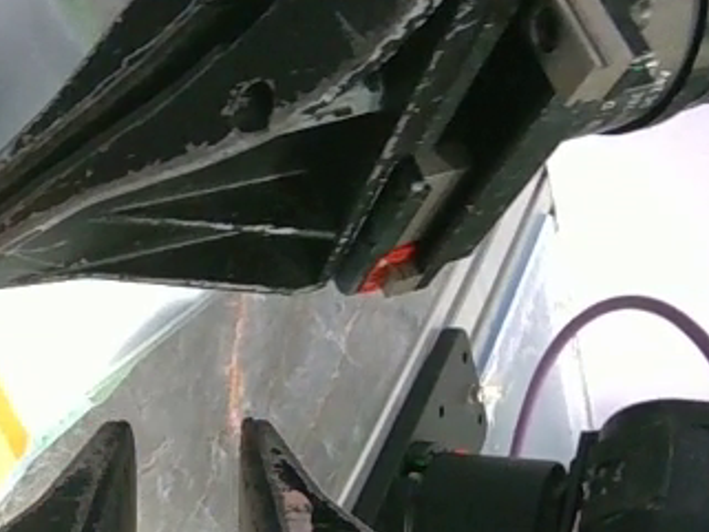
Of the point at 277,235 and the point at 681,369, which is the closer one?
the point at 277,235

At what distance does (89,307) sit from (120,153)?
80mm

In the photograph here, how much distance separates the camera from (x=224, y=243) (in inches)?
8.02

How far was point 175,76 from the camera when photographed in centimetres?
16.8

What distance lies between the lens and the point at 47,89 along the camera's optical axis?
0.23 m

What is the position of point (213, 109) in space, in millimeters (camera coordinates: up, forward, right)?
(26, 160, -24)

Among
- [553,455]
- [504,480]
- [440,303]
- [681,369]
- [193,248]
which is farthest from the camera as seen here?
[681,369]

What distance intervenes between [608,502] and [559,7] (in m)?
0.25

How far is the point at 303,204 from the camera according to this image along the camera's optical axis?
0.637ft

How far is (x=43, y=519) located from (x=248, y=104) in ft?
0.28

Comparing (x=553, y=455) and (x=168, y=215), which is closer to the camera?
(x=168, y=215)

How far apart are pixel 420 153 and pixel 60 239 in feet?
0.24

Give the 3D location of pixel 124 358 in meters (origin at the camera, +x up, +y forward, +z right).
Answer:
(-0.025, 0.253, -0.063)

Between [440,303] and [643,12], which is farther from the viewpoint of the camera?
[440,303]

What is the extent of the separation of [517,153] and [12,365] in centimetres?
12.0

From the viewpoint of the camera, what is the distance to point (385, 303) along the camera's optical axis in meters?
0.41

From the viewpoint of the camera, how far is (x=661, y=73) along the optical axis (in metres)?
0.18

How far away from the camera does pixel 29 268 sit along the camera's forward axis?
0.19 metres

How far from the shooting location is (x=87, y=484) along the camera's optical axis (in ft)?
0.35

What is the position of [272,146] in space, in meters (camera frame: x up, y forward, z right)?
(0.023, 0.185, -0.016)

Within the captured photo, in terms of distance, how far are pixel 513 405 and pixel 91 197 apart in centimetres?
42.8

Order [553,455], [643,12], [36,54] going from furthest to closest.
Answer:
[553,455] → [36,54] → [643,12]

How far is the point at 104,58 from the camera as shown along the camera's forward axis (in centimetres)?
16.9
